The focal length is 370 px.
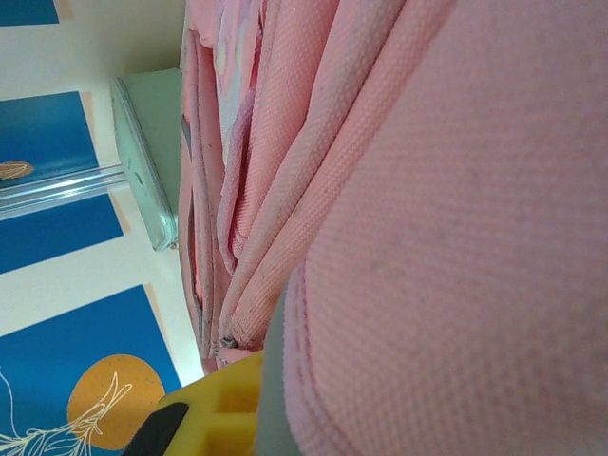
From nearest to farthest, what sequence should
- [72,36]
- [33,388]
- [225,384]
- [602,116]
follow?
[602,116] < [225,384] < [72,36] < [33,388]

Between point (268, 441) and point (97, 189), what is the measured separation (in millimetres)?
820

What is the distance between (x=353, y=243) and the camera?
0.214 ft

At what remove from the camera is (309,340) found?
0.064 metres

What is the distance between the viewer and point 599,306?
4.3 cm

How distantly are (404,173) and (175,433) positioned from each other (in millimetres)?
60

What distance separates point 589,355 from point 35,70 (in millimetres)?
601

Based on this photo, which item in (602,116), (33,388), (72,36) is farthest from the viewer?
(33,388)

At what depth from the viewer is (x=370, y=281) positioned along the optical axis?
61 millimetres

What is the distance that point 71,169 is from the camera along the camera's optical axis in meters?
0.710

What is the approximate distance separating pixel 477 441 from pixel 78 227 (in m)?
0.832

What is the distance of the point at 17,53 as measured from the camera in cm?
43.5

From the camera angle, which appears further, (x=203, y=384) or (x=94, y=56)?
(x=94, y=56)

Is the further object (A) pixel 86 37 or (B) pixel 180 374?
(B) pixel 180 374

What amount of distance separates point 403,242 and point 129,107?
0.489 m

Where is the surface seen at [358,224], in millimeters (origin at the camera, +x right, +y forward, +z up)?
(10, 66, 1)

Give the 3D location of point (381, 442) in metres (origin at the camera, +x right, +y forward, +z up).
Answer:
(0.012, 0.055, -0.032)

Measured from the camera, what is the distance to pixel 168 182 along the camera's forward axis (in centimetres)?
46.9

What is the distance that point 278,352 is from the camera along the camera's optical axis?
2.60 inches

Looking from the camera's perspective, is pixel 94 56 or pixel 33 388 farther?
pixel 33 388

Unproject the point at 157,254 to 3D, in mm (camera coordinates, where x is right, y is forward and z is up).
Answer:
(-303, 778, -54)

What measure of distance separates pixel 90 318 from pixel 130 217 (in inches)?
8.43

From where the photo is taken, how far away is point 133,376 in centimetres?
69.5
